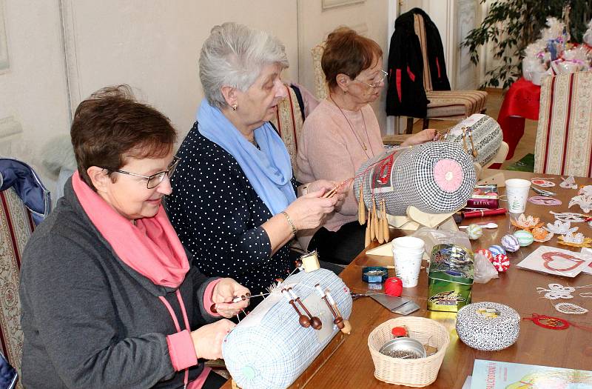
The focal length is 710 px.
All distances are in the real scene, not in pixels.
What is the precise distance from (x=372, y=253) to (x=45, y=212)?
36.9 inches

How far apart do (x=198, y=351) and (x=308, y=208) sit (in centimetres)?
73

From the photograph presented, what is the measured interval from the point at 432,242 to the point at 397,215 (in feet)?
0.46

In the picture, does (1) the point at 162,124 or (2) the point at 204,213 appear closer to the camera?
(1) the point at 162,124

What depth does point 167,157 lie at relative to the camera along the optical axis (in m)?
1.64

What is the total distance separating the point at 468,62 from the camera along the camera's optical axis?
7754mm

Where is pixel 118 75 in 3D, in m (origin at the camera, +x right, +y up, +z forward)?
(-0.70, 0.47, 2.77)

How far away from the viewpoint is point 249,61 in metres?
2.22

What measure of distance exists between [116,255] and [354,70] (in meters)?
1.68

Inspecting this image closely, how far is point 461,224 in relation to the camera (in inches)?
89.8

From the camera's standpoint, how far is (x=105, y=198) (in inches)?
63.7

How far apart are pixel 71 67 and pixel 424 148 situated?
4.37ft

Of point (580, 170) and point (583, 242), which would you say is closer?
point (583, 242)

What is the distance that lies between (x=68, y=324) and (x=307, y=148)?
5.31ft

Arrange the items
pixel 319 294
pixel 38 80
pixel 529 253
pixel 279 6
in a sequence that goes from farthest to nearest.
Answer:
pixel 279 6
pixel 38 80
pixel 529 253
pixel 319 294

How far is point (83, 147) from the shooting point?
61.3 inches

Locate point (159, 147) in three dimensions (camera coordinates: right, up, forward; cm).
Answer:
(-31, 11, 160)

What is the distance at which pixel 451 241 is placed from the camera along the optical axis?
206 centimetres

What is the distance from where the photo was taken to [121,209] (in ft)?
5.33

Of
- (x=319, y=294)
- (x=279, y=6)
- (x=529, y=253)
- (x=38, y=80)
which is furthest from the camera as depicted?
(x=279, y=6)

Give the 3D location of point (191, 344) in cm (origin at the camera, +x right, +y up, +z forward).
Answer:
(-22, -32, 151)

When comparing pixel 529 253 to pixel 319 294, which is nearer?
pixel 319 294

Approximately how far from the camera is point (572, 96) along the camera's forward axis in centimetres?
316
